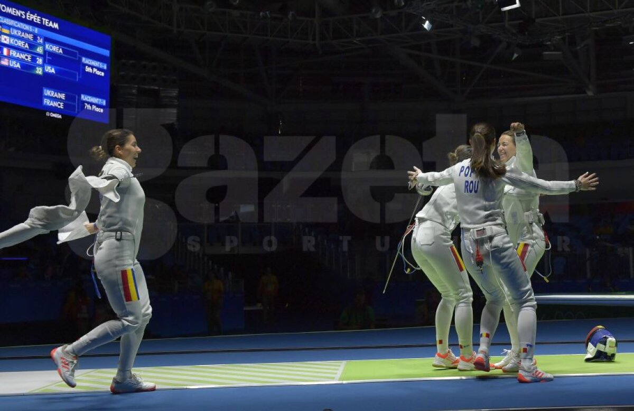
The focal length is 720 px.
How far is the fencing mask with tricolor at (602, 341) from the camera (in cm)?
619.1
